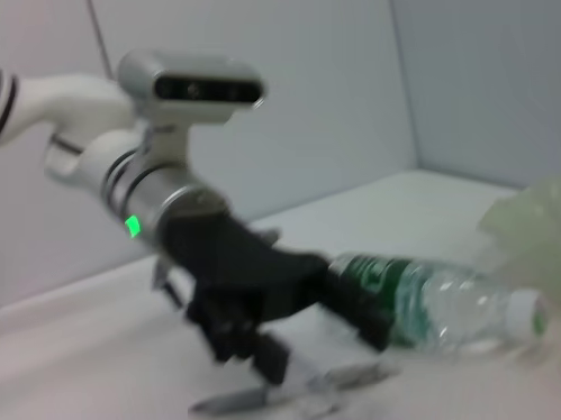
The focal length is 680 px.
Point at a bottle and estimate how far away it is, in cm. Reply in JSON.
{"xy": [448, 308], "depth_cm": 46.8}
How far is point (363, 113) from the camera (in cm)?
99.2
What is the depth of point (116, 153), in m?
0.510
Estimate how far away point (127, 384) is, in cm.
54.0
